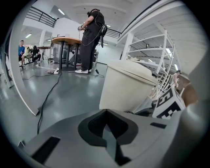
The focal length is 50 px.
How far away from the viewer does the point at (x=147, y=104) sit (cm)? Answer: 63.5 centimeters
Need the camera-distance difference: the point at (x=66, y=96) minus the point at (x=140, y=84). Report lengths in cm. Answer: 28.6 centimeters
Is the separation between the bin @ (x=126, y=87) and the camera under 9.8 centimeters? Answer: no
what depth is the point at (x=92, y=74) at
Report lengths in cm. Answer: 121.6 centimeters
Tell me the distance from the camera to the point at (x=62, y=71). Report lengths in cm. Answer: 98.2 centimeters
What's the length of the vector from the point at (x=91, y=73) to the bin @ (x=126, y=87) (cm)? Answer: 125.2 centimeters
